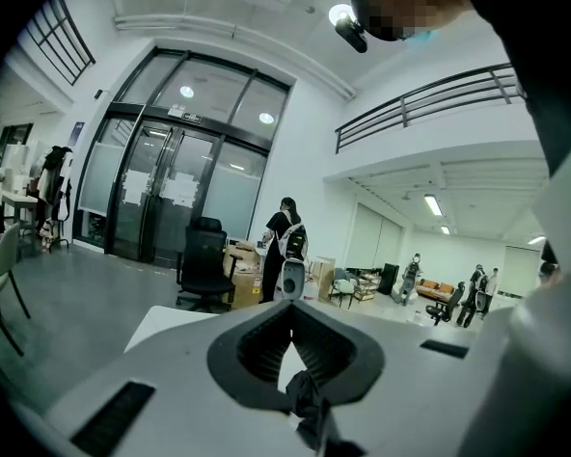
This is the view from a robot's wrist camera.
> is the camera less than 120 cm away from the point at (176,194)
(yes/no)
No
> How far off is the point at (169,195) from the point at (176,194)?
120 mm
